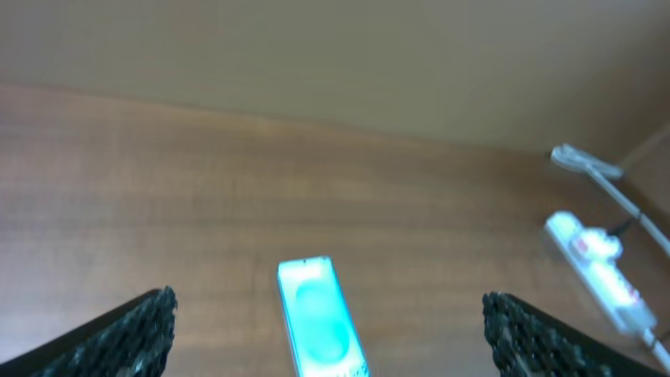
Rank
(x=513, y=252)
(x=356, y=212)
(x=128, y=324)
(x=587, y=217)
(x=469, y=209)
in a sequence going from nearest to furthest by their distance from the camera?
(x=128, y=324) → (x=356, y=212) → (x=513, y=252) → (x=469, y=209) → (x=587, y=217)

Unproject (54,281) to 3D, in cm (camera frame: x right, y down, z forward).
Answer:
(-26.9, 8.8, 32.1)

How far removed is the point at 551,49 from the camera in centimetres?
59.8

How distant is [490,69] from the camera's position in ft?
1.989

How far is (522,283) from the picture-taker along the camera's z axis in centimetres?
50.0

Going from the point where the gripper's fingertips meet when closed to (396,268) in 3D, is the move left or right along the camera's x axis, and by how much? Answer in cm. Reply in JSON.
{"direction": "right", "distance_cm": 8.1}

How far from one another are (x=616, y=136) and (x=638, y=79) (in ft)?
0.540

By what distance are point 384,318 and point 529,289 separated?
248mm

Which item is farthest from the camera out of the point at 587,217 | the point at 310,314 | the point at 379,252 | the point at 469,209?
the point at 587,217

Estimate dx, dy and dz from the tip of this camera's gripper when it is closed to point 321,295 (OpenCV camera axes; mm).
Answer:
(-15, 87, 289)

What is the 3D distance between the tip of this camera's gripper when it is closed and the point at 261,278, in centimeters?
31.0

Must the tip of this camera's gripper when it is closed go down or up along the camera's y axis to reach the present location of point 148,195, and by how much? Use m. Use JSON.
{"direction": "up", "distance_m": 0.027}

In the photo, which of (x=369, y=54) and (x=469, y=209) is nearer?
(x=369, y=54)

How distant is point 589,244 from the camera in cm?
53.3

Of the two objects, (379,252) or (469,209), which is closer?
(379,252)

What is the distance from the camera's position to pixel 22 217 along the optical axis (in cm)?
35.4

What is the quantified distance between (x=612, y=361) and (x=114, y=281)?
39.2 cm

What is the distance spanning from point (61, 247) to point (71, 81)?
280mm

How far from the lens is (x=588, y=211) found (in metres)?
0.701

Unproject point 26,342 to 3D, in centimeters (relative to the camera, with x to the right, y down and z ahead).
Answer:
(-26.0, 12.9, 28.3)

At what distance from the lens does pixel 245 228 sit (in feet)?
1.394

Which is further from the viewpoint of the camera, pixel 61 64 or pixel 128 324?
pixel 61 64

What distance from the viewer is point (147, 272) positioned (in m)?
0.352

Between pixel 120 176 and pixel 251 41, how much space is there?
0.847 feet

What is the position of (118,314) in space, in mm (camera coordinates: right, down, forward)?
(-49, 28, 76)

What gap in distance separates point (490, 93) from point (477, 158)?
0.442 feet

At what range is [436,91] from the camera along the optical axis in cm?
62.0
